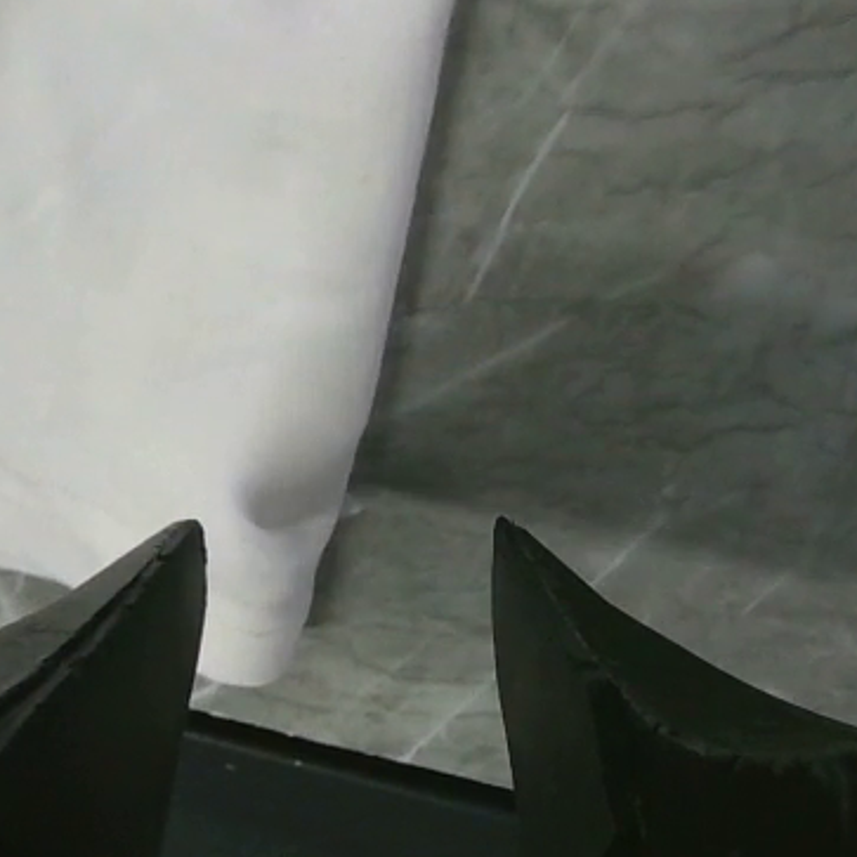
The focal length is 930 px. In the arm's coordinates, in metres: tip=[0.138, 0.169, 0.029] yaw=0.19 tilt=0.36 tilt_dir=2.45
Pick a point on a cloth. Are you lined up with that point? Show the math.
Cloth: at (10, 173)
Spot straight below the gripper: (375, 469)
Gap right in the image ≈ -0.059 m
Gap up in the image ≈ 0.050 m
Image right, in the arm's axes = (cos(yaw), sin(yaw)) = (cos(0.19), sin(0.19)) = (0.982, 0.189)
Image up, in the arm's axes = (-sin(yaw), cos(yaw)) = (-0.189, 0.982)
Move = gap right * image right + gap up * image up = -0.059 * (0.982, 0.189) + 0.050 * (-0.189, 0.982) = (-0.067, 0.038) m
Target = tip + move = (0.138, 0.169) + (-0.067, 0.038) = (0.071, 0.207) m
Distance to move = sqrt((-0.067)^2 + 0.038^2) = 0.077 m
Lined up (within 0.02 m)? 0.077 >= 0.02, so no
